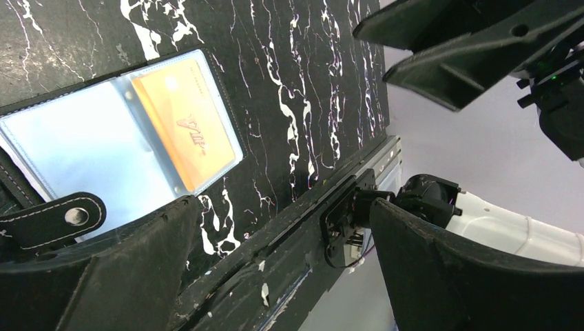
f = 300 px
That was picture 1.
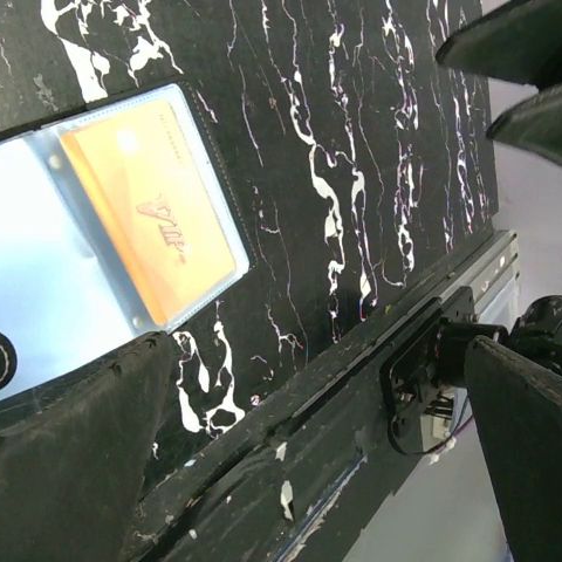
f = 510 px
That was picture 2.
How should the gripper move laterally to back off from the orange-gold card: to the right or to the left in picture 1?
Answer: Right
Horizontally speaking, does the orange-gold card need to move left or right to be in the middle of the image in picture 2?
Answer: Right
